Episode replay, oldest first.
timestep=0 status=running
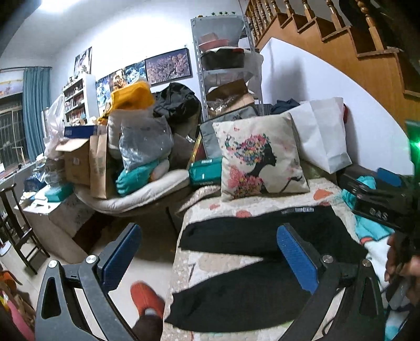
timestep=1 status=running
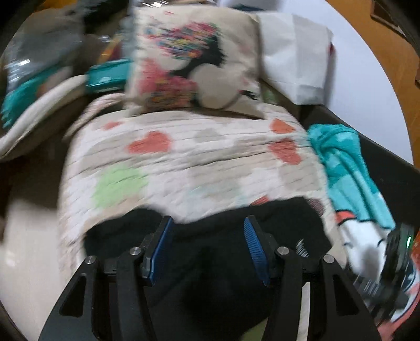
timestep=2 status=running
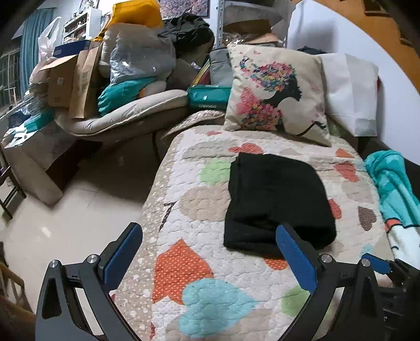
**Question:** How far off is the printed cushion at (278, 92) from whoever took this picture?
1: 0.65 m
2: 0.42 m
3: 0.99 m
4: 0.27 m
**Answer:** 2

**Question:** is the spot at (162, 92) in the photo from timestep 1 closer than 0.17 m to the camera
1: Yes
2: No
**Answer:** 2

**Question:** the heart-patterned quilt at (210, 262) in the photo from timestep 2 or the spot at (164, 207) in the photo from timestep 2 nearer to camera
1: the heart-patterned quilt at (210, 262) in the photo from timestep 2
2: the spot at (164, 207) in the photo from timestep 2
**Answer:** 1

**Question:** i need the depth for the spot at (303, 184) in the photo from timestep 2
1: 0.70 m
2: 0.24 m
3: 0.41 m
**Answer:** 2

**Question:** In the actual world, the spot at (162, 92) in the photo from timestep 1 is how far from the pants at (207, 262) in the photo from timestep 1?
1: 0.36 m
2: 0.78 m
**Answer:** 1

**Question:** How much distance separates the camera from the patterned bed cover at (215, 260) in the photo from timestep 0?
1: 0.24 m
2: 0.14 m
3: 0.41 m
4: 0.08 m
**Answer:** 3

